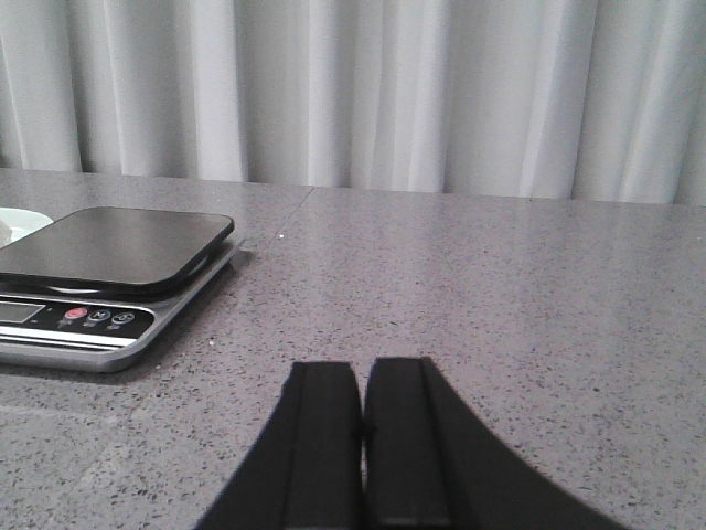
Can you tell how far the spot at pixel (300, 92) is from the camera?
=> 72.1 cm
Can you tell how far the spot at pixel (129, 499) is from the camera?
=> 22.7 cm
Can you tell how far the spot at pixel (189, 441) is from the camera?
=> 26.1 cm
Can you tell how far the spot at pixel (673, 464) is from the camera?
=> 25.6 cm
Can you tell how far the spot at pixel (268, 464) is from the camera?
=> 7.5 cm
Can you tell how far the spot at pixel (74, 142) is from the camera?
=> 76.6 cm
